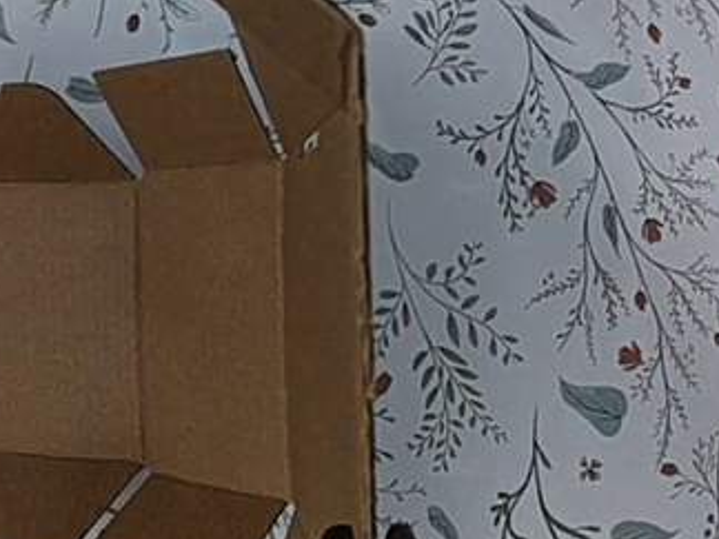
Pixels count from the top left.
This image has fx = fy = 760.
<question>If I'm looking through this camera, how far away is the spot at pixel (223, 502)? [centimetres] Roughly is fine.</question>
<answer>24 cm</answer>
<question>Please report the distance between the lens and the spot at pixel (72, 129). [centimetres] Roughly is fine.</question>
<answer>23 cm</answer>
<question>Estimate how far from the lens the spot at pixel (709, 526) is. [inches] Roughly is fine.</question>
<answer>12 in</answer>
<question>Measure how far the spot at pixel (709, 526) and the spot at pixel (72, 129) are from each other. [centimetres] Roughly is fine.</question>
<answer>30 cm</answer>
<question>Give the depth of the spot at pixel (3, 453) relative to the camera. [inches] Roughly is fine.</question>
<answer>10 in</answer>
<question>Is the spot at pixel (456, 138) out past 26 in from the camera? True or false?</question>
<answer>false</answer>
